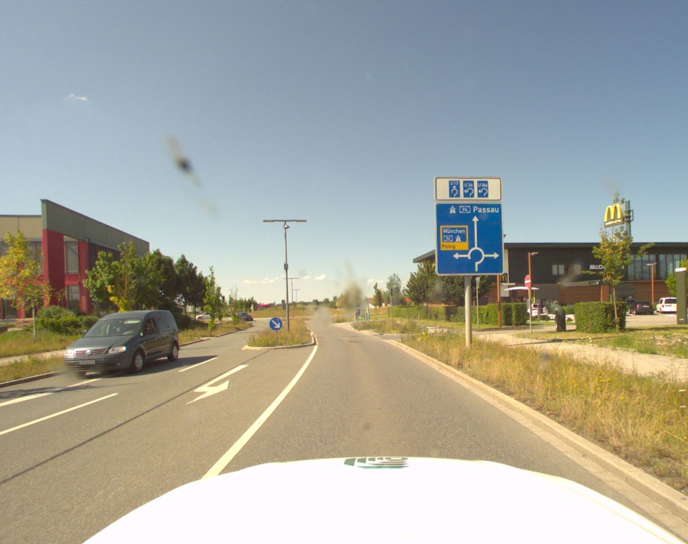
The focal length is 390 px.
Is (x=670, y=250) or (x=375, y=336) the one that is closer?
(x=375, y=336)

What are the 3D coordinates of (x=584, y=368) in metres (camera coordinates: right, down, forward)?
(4.68, 1.84, 7.14)

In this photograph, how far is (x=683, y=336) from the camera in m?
13.8

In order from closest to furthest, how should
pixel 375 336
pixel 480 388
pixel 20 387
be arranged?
pixel 480 388, pixel 20 387, pixel 375 336

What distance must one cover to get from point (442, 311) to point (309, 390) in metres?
31.8

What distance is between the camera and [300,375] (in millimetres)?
9441

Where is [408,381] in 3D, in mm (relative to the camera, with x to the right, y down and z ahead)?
(1437, 2370, 8351)

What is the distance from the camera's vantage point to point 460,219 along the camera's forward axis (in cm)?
1405

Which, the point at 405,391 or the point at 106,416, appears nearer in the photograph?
the point at 106,416

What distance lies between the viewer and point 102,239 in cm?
4745

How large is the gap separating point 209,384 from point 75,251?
42720 mm

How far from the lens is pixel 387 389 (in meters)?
7.51

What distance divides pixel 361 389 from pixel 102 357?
794 centimetres

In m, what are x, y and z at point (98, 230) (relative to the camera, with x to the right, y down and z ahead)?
(-27.25, -4.44, 46.76)

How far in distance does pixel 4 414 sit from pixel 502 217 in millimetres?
14225

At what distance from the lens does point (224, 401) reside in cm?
688

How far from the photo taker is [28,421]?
6195 mm

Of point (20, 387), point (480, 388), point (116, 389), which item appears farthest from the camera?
point (20, 387)

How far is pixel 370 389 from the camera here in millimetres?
7514

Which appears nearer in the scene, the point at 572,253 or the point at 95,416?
the point at 95,416

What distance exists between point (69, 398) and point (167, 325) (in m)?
5.52

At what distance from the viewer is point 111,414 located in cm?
636

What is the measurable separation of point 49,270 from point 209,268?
14339mm
